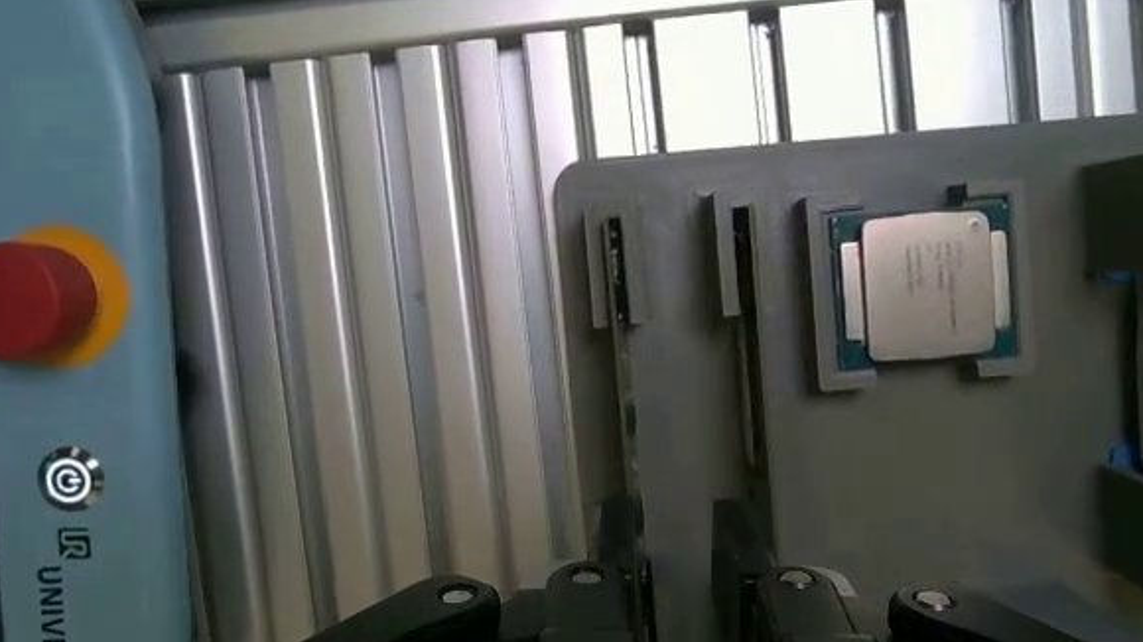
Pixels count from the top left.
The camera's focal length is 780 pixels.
Should I advise someone starting from the red button @ (38, 292) to search to the left in the image for the processor chip @ (931, 278)? Answer: No.
To carry the processor chip @ (931, 278) over to the red button @ (38, 292), should the arm head toward the right side of the frame? Answer: No.
